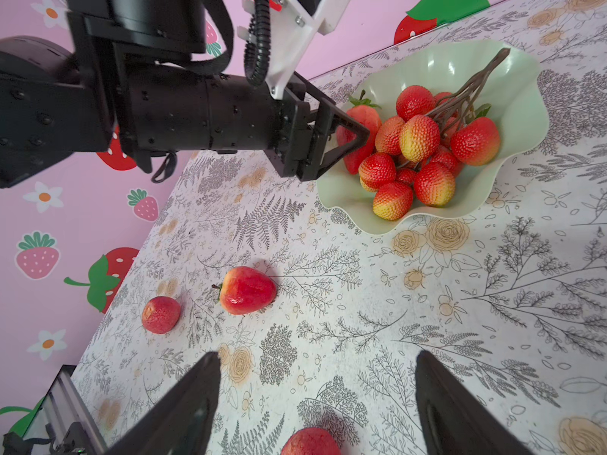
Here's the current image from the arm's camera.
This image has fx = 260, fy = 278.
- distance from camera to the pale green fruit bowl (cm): 30.5
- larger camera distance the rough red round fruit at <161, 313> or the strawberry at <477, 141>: rough red round fruit
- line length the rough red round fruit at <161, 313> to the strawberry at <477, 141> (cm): 48.3
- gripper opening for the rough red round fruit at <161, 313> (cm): 5.4
